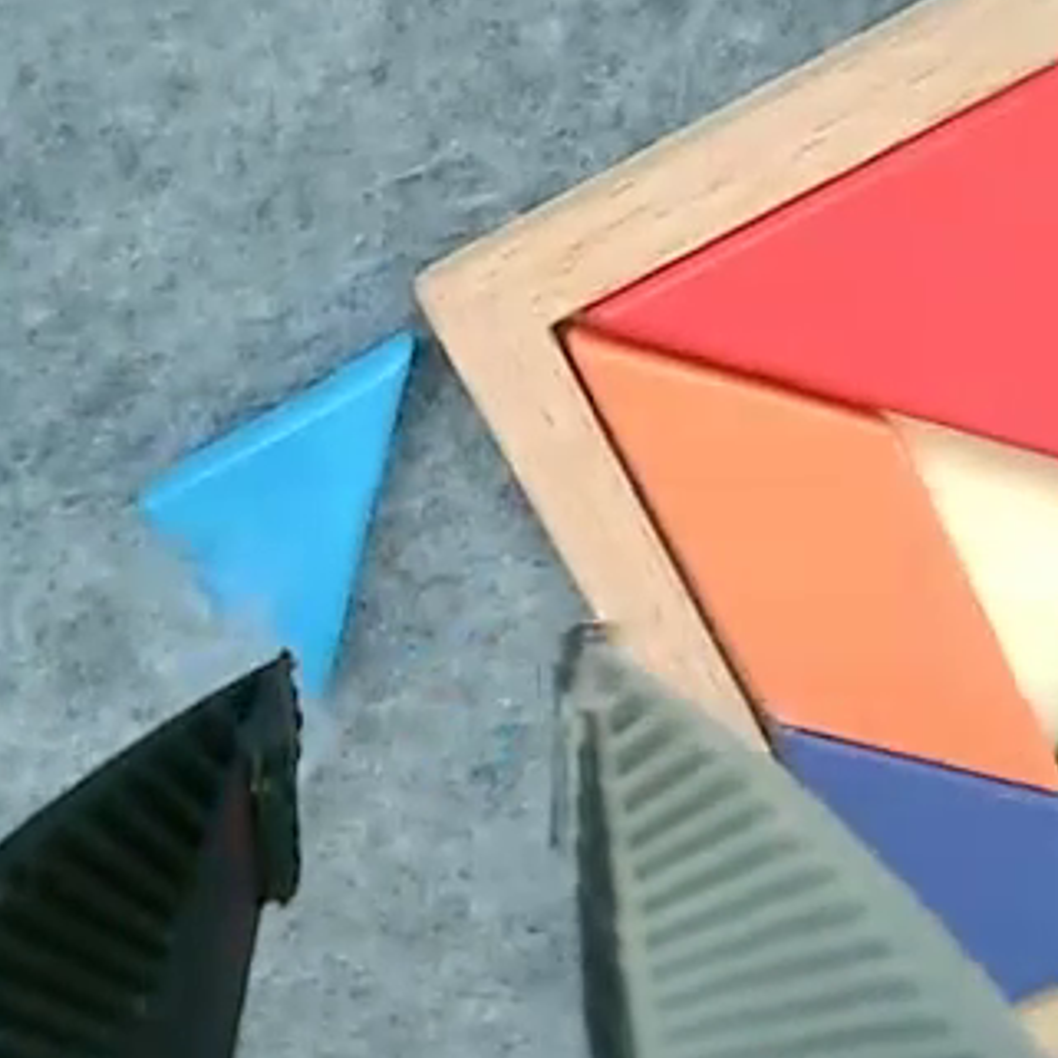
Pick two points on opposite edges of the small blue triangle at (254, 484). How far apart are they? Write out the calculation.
True size ≈ 2.2 cm
Edges: (179, 464), (370, 515)
Size in pixels = sqrt((370 - 179)^2 + (515 - 464)^2) = 198 px
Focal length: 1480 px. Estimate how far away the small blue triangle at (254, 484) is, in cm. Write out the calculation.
Depth = focal length * true size / size in pixels = 1480 * 2.2 / 198 = 16.4 cm
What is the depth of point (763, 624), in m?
0.160
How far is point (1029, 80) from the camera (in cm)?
14.0
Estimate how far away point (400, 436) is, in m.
0.164
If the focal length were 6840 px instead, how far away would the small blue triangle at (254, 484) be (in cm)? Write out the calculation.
Depth = focal length * true size / size in pixels = 6840 * 2.2 / 198 = 76.0 cm
